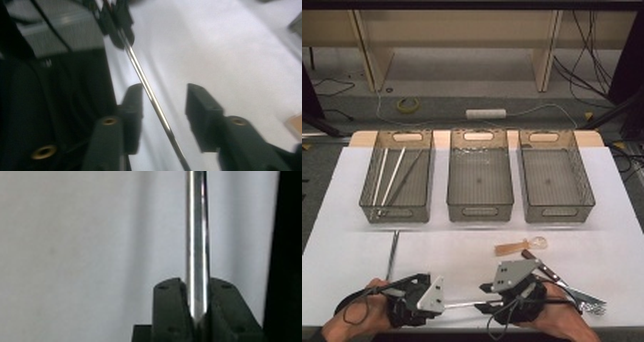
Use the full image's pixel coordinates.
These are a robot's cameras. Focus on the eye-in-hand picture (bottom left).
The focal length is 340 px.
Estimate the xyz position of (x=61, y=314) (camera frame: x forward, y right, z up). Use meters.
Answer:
(0.140, -0.037, -0.024)

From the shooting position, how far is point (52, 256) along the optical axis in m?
0.146

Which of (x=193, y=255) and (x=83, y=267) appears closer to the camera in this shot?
(x=193, y=255)

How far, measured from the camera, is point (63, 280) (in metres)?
0.143

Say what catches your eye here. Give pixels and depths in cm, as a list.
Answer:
- rod [196, 188]: 13.1 cm

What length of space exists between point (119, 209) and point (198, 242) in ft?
0.132

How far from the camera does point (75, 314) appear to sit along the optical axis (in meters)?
0.139

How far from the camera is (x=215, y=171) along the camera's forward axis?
0.466ft

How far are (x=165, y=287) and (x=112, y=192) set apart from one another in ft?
0.192

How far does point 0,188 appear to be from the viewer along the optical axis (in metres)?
0.156

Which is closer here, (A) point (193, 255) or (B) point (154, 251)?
(A) point (193, 255)

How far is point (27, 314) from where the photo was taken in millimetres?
143

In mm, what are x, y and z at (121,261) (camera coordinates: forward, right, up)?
(141, -12, -2)

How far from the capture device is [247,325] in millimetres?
77

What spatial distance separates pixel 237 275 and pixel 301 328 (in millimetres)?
88

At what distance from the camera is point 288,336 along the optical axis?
19.3 centimetres

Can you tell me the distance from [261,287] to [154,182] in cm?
6.2
